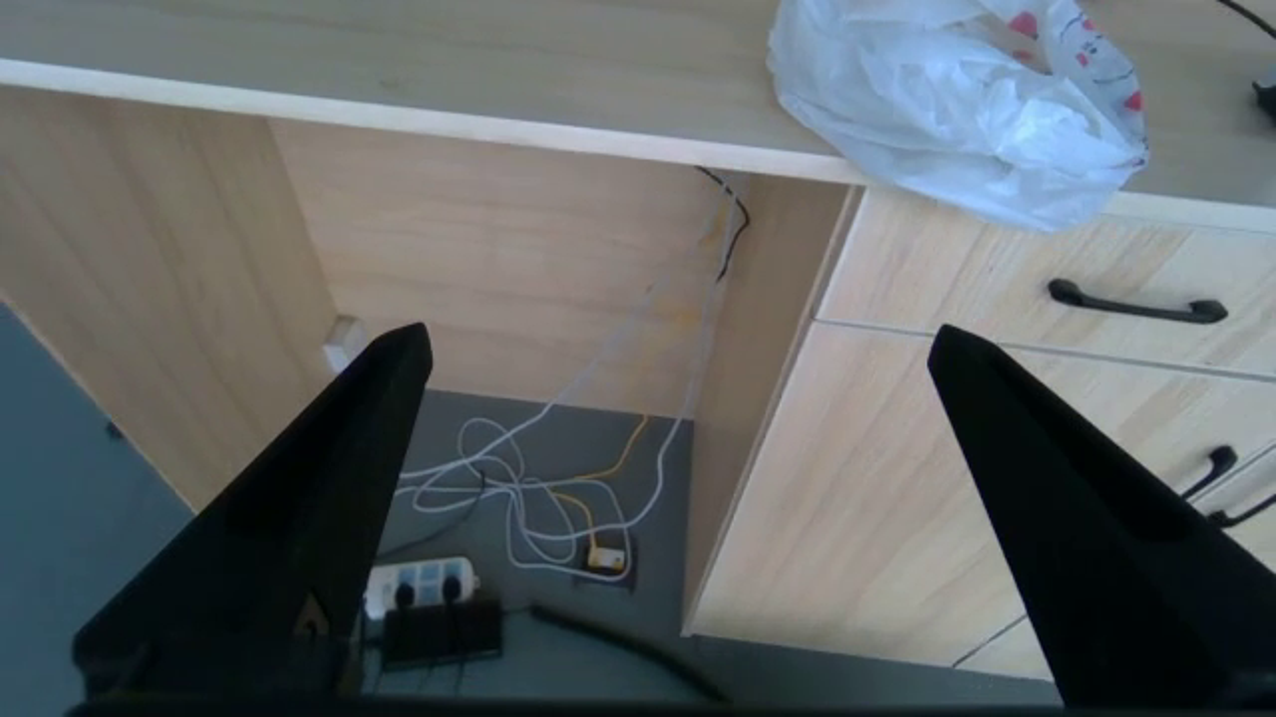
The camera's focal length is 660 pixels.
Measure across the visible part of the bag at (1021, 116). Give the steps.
Actual size ≈ 25.2 cm
Edge pixels: (792, 116), (1145, 116)
Size in the image = 1145 − 792 = 353 px
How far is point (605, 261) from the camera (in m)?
1.12
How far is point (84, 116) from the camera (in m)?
0.68
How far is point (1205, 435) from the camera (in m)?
0.59
